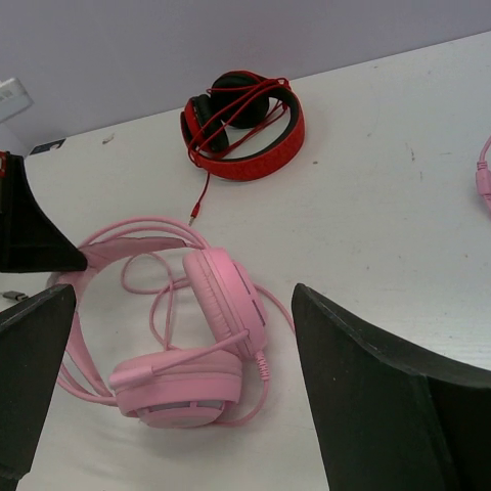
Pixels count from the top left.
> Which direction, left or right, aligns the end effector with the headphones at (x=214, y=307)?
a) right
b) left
a
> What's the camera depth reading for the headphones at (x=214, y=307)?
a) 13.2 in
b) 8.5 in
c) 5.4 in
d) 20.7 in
a
